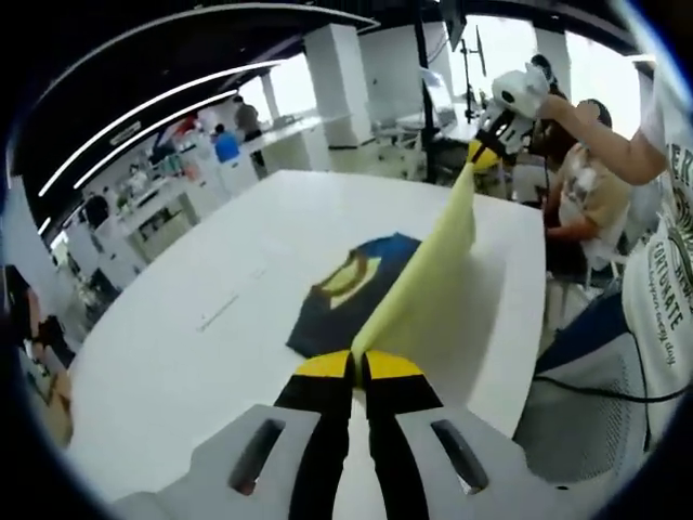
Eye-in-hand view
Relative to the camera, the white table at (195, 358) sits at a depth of 0.347 metres.
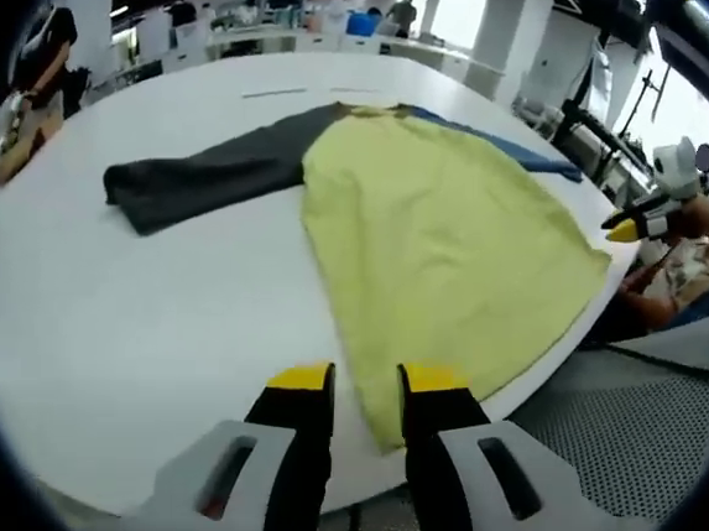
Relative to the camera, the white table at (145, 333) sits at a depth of 0.145 metres.
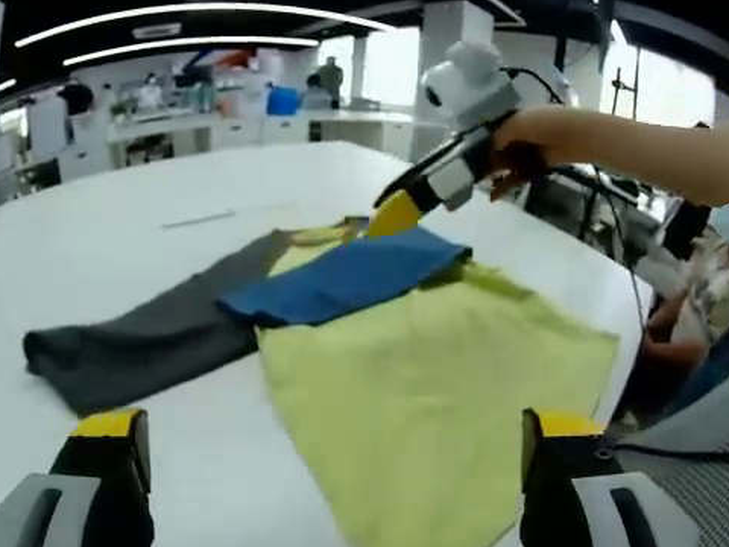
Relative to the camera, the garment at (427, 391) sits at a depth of 0.250 metres.
